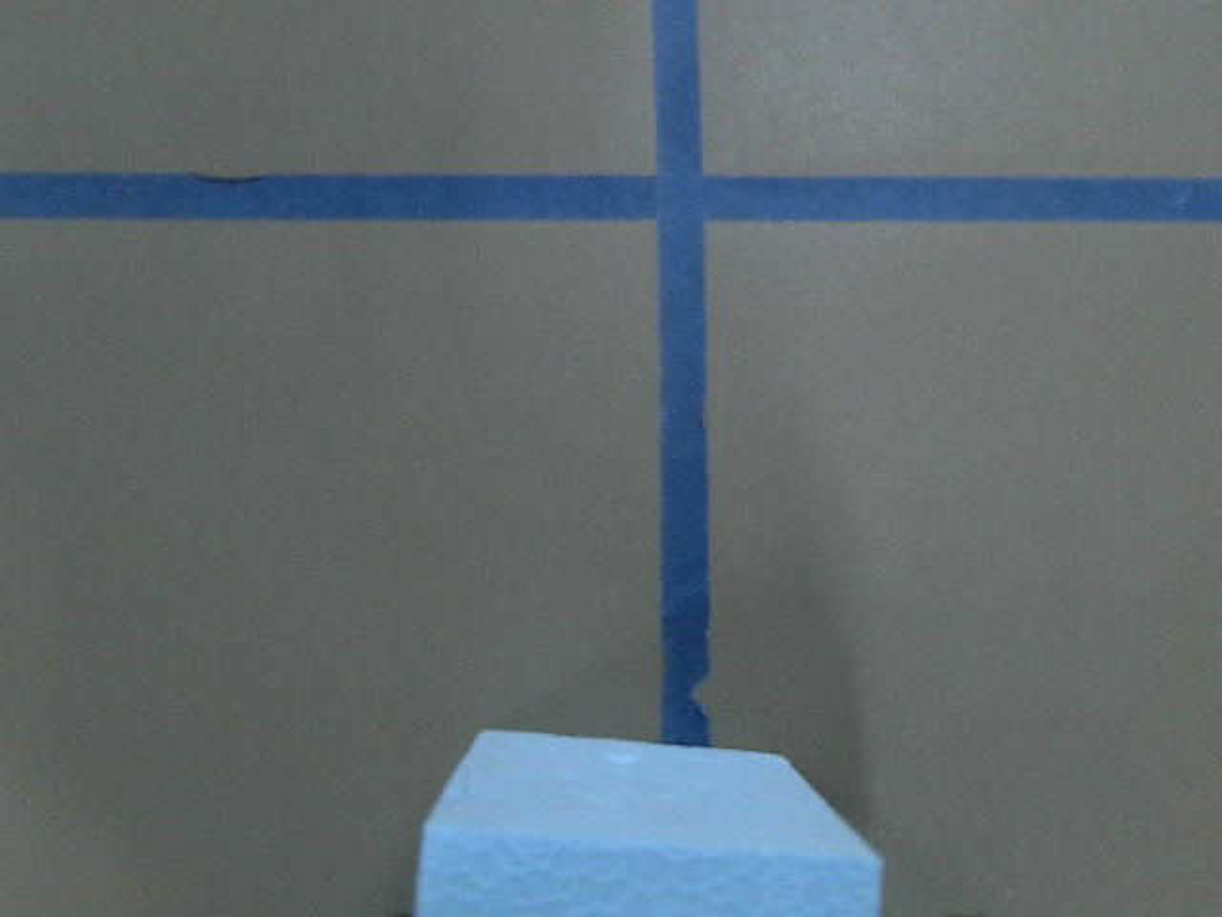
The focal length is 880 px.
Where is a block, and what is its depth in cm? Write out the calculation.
Position in the image: (548, 826)
Opposite edges: (426, 824), (844, 824)
Size in the image = 844 − 426 = 418 px
Actual size ≈ 5.8 cm
Distance = focal length × actual size ÷ size in the image = 880 × 5.8 ÷ 418 = 12.2 cm
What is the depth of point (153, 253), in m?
0.183
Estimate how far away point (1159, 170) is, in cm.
19.1
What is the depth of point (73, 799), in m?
0.172
